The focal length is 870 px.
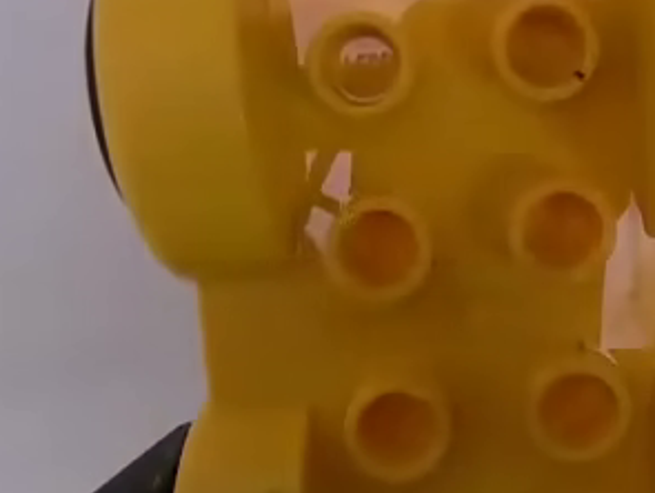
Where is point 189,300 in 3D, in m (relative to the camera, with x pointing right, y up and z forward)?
(-0.024, -0.009, 0.161)

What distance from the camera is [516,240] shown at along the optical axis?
7.0 cm

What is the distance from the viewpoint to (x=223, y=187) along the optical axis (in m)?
0.070

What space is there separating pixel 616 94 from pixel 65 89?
0.111 metres

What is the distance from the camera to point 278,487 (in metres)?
0.075

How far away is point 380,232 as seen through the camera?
7.4cm

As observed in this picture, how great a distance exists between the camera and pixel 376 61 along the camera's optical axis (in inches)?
2.88

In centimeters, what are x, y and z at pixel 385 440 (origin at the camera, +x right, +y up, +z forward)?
(0.5, -1.7, 7.7)

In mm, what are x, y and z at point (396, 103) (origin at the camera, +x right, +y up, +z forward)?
(6, 12, 71)

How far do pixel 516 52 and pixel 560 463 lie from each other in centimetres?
3.5

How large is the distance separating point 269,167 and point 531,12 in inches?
0.96

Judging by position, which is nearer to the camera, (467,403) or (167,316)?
(467,403)

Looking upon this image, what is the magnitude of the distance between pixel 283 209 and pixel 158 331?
0.097 m

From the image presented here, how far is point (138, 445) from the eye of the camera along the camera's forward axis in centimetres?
17.1

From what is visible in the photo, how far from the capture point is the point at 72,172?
159mm

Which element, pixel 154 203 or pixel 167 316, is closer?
pixel 154 203

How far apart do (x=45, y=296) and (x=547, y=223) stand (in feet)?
0.386

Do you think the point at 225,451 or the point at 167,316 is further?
the point at 167,316

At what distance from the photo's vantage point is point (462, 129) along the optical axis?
0.072m

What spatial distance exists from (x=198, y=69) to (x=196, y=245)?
1.4 cm

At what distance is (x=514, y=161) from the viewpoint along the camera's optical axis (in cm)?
7.1
